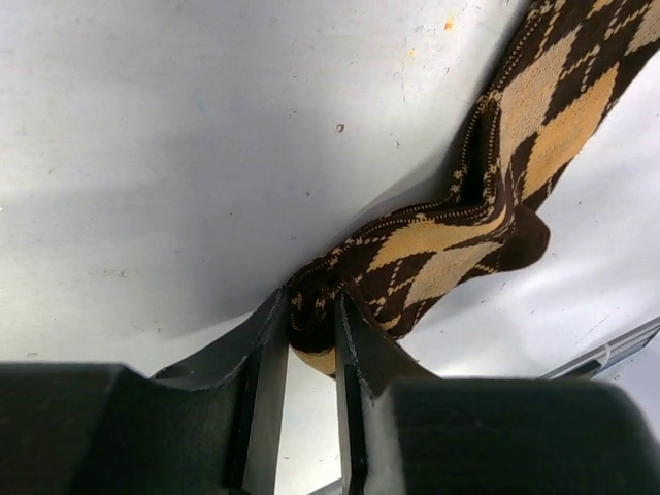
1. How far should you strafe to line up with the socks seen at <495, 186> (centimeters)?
6.5 cm right
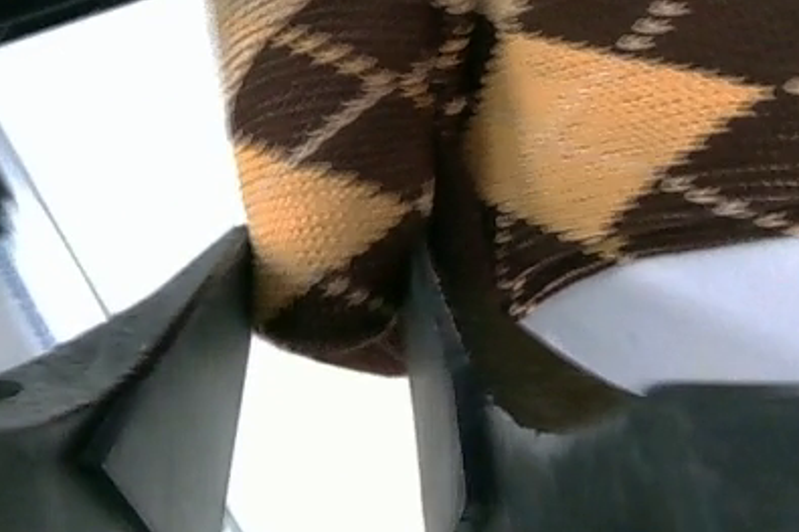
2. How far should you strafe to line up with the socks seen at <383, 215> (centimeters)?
1.0 cm right
